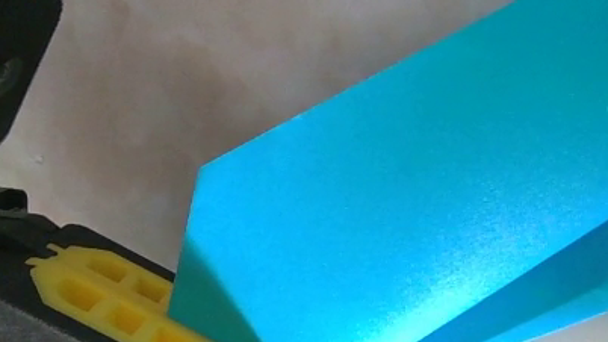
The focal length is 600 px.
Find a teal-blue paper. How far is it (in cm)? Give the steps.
Pixel: (445, 200)
Edge pixels: (421, 51), (566, 322)
Span in pixels = √((566 - 421)² + (322 - 51)²) = 307 px
Physical span ≈ 5.9 cm
Depth = focal length × physical span / span in pixels = 600 × 5.9 / 307 = 11.5 cm
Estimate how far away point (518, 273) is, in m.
0.109
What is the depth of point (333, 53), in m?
0.151
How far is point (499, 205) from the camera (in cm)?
10.7
